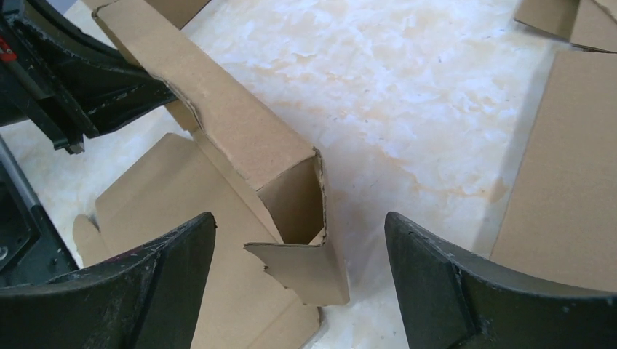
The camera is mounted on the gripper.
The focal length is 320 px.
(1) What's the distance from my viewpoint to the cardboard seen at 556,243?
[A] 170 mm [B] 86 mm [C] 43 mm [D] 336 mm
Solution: A
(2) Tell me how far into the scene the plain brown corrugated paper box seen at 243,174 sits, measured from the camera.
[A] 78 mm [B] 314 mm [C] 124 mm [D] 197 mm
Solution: C
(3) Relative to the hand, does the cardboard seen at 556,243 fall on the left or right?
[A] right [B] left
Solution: A
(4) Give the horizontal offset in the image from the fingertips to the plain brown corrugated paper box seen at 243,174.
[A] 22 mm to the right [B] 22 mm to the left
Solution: B
